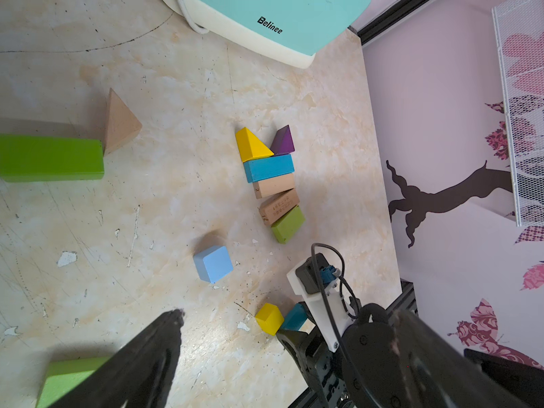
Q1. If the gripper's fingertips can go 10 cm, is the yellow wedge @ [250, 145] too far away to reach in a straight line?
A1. Yes

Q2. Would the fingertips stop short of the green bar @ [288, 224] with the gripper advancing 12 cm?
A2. Yes

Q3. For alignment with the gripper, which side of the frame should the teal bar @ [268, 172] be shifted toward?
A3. right

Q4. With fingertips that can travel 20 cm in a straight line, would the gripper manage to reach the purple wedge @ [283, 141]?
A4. No

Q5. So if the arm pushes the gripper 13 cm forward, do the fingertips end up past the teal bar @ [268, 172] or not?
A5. No

